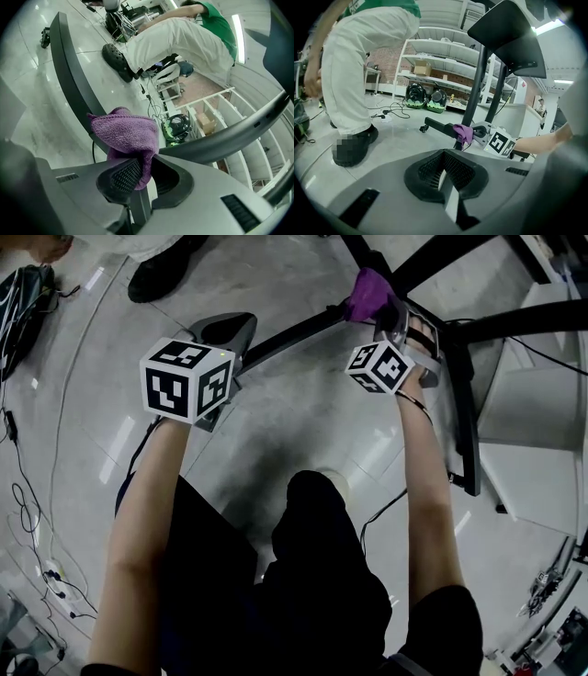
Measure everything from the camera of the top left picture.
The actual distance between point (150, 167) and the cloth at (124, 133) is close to 0.062 m.
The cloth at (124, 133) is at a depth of 0.087 m.
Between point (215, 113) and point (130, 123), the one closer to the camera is point (130, 123).
